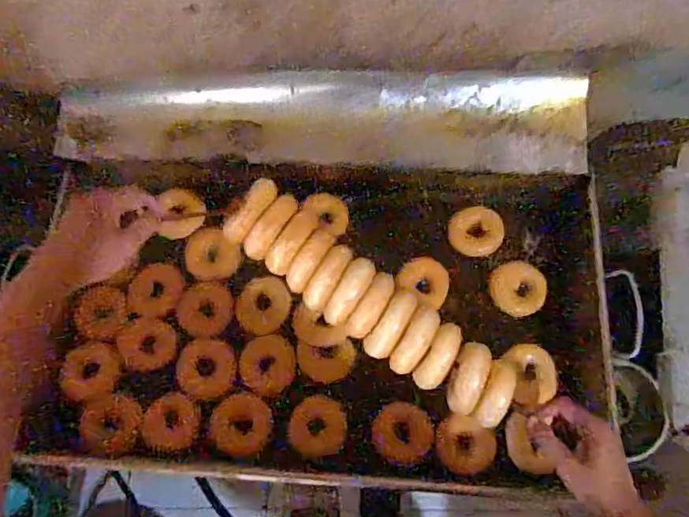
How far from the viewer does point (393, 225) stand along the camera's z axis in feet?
2.977

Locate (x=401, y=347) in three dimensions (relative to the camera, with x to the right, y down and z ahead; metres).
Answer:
(0.072, 0.112, 0.661)

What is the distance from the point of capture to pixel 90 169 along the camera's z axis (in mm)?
819

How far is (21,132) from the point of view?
661mm

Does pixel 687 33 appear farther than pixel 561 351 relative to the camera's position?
No

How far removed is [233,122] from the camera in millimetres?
868

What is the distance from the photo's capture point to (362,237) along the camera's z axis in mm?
923

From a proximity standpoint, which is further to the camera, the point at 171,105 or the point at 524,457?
the point at 171,105

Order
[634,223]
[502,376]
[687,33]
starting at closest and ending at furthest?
[502,376] → [687,33] → [634,223]

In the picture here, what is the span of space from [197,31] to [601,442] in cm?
83.6

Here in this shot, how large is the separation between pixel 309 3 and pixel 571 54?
0.390 m

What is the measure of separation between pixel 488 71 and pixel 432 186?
0.643 ft

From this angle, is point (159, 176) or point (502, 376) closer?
point (502, 376)

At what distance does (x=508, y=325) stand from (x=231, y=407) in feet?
1.510

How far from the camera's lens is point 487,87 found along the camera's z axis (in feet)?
2.657

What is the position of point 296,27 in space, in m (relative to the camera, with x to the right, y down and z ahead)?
(-0.073, -0.348, 0.796)

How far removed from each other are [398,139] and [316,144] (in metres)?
0.138

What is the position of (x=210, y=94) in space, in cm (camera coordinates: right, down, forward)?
(-21.3, -26.1, 84.1)

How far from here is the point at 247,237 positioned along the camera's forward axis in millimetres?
670

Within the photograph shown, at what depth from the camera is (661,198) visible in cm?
79.8

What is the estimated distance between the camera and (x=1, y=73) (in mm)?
685

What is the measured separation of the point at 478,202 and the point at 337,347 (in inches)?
13.09

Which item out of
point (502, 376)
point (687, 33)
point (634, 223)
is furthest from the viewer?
point (634, 223)
